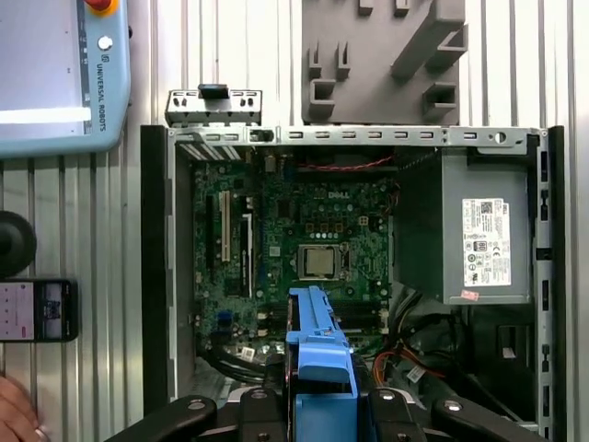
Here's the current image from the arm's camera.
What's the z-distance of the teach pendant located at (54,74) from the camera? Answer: ~431 mm
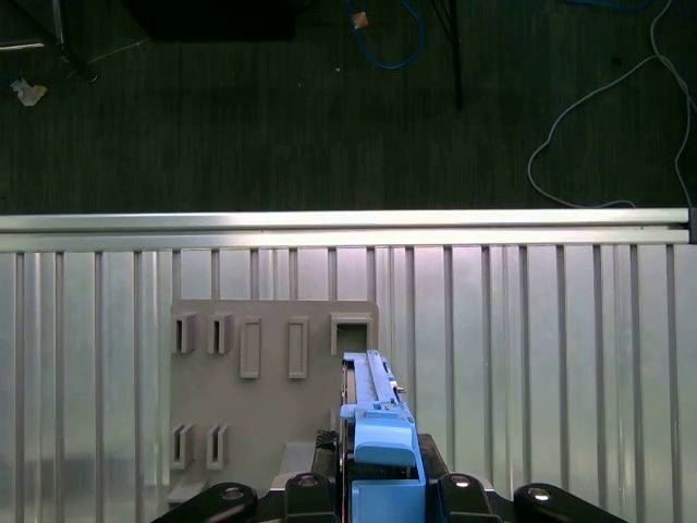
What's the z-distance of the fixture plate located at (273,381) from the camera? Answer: ~427 mm
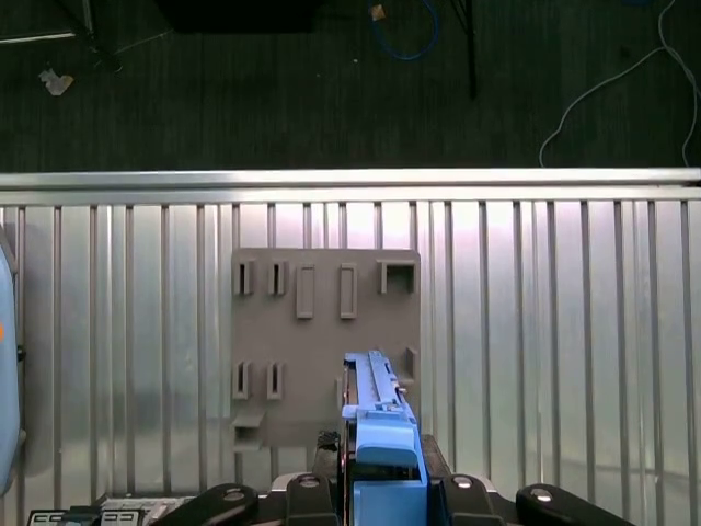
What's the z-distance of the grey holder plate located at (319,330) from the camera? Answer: ~474 mm
